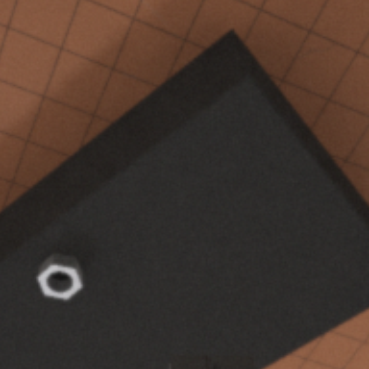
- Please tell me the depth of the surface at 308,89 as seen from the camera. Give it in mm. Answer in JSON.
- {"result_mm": 257}
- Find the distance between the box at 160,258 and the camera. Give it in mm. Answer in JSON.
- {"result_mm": 237}
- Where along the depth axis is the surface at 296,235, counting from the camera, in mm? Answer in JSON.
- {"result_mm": 236}
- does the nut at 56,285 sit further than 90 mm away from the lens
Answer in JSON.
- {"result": true}
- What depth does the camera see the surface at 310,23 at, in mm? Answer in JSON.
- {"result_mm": 246}
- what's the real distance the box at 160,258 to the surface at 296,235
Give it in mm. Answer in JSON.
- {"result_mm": 45}
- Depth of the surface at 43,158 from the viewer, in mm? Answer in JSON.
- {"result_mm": 263}
